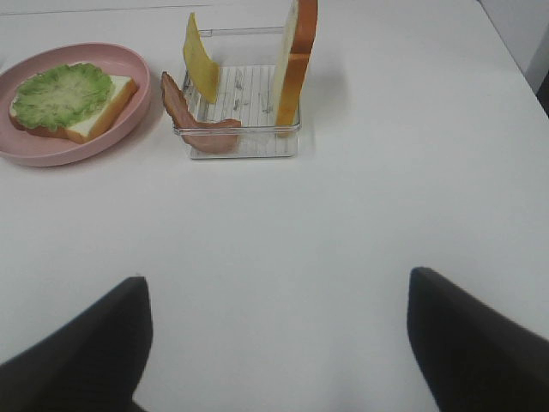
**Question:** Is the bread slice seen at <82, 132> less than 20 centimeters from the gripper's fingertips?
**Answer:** No.

